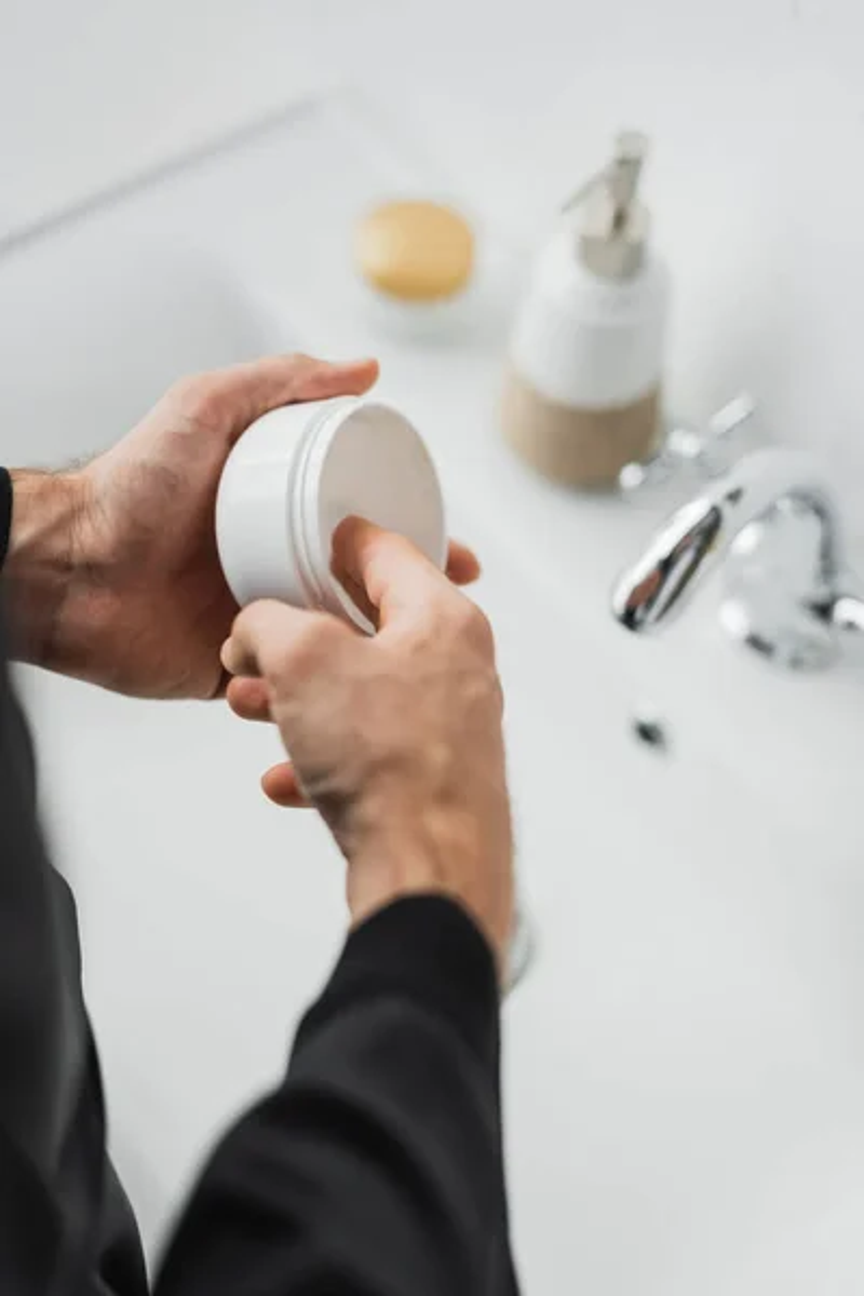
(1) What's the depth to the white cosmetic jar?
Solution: ~0.861m.
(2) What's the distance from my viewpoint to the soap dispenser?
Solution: ~1.045m.
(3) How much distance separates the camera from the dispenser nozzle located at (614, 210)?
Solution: ~1.016m.
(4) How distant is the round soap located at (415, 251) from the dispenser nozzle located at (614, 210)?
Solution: ~0.178m.
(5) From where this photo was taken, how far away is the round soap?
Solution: ~1.168m.
